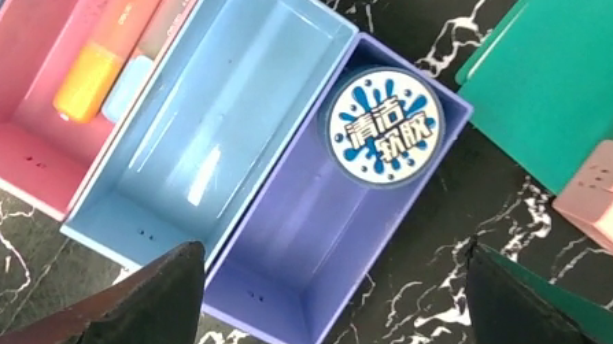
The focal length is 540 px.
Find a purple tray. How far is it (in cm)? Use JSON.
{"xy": [305, 261], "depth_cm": 36.6}
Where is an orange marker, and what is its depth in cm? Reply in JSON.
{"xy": [113, 28], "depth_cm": 30.5}
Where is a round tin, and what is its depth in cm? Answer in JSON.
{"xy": [380, 128], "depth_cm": 28.0}
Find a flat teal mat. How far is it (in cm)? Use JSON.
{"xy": [579, 124], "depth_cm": 36.7}
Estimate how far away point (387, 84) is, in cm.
27.5
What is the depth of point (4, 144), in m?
0.295
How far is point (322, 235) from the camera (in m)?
0.364
